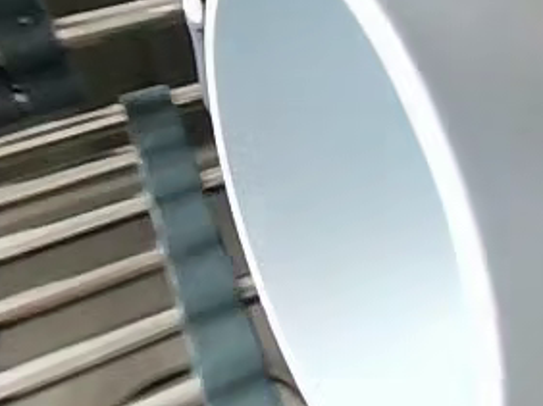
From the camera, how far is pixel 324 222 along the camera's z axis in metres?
0.152

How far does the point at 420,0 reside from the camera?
6.6 cm

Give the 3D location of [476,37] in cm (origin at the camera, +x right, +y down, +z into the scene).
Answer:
(2.4, -1.9, 6.6)

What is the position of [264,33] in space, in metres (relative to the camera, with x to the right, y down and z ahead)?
(-0.001, -0.034, 0.121)

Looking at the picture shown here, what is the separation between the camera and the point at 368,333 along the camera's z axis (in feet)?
0.462

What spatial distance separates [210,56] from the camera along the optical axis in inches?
4.88

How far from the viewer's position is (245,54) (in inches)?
4.94

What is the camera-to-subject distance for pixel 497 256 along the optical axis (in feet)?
0.218

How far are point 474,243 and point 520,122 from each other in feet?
0.050

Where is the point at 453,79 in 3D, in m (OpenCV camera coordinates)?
(0.020, -0.014, 0.064)

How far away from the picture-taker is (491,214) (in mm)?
66

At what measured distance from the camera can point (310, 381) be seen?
137 millimetres

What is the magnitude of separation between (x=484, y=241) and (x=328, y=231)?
86 mm

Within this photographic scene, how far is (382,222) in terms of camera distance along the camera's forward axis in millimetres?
149

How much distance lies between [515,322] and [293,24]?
0.248ft
